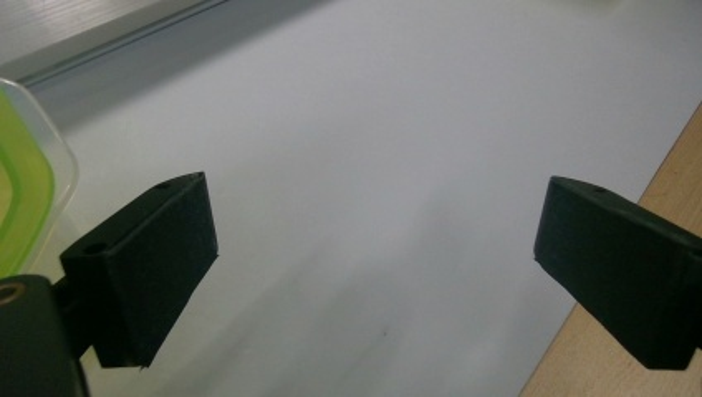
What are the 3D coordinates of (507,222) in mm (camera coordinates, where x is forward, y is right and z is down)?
(152, 66, 10)

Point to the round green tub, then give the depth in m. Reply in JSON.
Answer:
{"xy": [20, 199], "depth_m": 0.077}

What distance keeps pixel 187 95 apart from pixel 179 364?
12.8 cm

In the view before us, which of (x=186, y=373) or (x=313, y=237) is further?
(x=313, y=237)

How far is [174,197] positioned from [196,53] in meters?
0.151

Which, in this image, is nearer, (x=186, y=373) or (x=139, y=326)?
(x=139, y=326)

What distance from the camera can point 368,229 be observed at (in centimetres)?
14.6

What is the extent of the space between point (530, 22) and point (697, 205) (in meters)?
0.144

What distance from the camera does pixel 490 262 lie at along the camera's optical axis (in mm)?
142

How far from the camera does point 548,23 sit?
0.234m

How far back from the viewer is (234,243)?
0.140 meters

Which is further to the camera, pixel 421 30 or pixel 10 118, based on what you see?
pixel 421 30

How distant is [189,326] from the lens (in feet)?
0.400

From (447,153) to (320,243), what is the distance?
0.076m

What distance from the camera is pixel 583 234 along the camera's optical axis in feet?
0.267

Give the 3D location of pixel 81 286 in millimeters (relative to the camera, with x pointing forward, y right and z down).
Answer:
(61, -46, 15)

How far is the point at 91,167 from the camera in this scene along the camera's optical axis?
15.5cm

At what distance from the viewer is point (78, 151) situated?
0.522 ft
